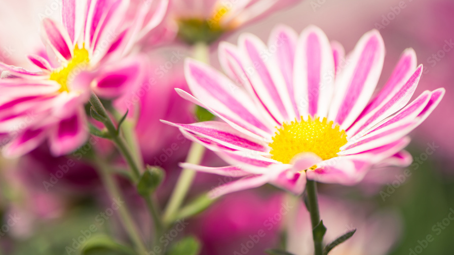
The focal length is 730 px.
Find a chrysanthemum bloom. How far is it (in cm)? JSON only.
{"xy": [305, 111], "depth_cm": 14.7}
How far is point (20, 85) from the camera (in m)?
0.12
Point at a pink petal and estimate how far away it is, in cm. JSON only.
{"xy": [223, 134], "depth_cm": 13.1}
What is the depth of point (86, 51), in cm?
13.4
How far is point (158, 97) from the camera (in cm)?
18.1
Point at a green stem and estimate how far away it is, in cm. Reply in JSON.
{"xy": [128, 157], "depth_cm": 13.6}
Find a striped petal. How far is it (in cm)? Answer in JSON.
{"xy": [358, 80], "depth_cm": 14.1}
